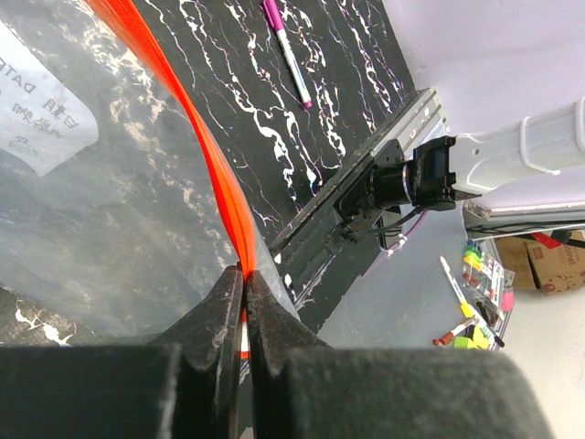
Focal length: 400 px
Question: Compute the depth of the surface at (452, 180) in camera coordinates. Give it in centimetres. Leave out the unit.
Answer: 48.5

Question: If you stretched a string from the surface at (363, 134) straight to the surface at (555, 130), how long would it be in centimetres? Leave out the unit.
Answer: 26.4

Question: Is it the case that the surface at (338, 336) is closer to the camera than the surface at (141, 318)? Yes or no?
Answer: No

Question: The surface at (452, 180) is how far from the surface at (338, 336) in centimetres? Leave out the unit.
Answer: 24.2

